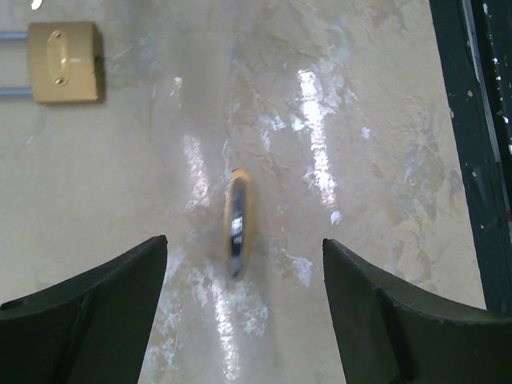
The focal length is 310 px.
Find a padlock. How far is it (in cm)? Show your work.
Location: (65, 51)
Endpoints: (51, 22), (53, 102)
Apparent size = √((53 − 51)² + (102 − 22)²) = 80 px
Actual size ≈ 5.6 cm
Depth = focal length × actual size / apparent size = 310 × 5.6 / 80 = 21.7 cm
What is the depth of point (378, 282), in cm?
9.0
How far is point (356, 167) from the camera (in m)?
0.243
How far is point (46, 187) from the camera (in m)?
0.230
